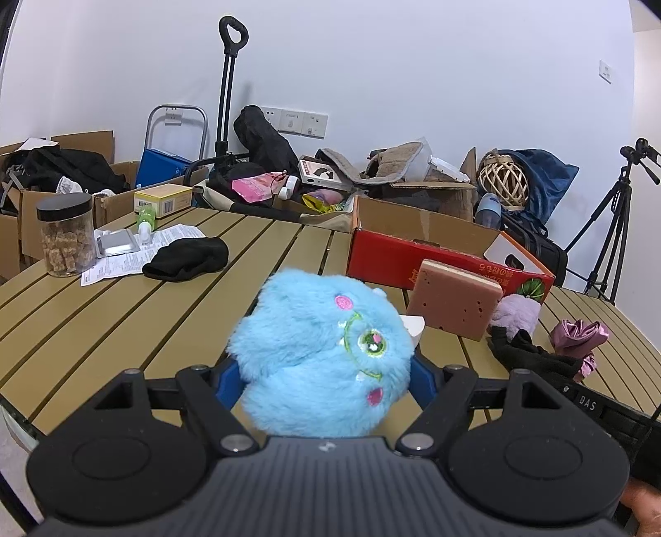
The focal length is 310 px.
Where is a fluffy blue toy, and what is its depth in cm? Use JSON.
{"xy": [322, 351], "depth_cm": 12.6}
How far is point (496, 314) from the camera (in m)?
0.34
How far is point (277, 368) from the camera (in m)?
0.12
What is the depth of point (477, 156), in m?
1.01
